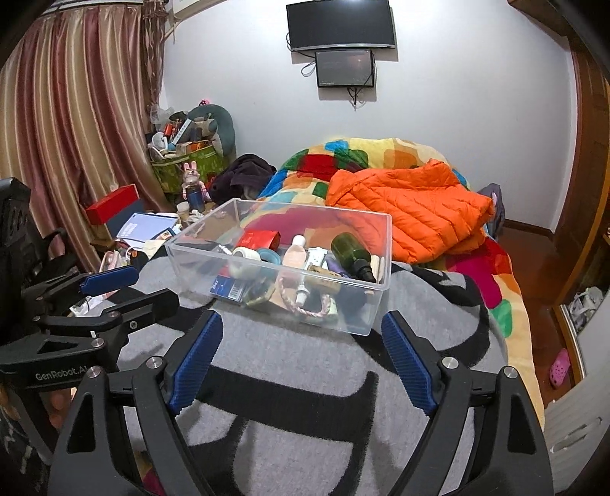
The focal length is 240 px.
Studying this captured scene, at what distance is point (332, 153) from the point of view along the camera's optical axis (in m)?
0.884

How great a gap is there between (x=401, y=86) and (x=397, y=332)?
1773mm

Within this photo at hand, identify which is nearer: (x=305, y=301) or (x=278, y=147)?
(x=305, y=301)

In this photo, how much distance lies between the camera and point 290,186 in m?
0.829

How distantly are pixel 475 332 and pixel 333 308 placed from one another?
177mm

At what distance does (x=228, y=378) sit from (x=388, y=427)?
148mm

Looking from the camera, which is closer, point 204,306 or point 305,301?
point 305,301

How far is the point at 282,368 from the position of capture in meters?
0.201

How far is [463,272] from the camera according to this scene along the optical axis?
45.9 centimetres

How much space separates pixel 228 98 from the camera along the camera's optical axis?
1.609 m

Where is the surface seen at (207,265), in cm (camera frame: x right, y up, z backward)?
(-10.5, -1.4, -25.2)

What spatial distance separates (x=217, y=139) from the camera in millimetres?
1678

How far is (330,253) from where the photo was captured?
0.365 m

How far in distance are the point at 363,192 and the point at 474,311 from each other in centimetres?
44.7

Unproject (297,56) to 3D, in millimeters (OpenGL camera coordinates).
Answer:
(-17, 1449, -1290)

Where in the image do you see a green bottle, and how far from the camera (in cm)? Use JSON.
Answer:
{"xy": [349, 252], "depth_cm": 29.8}

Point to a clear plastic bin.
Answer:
(385, 263)

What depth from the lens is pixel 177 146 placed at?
1.572 meters

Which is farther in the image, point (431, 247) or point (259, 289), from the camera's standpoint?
point (431, 247)
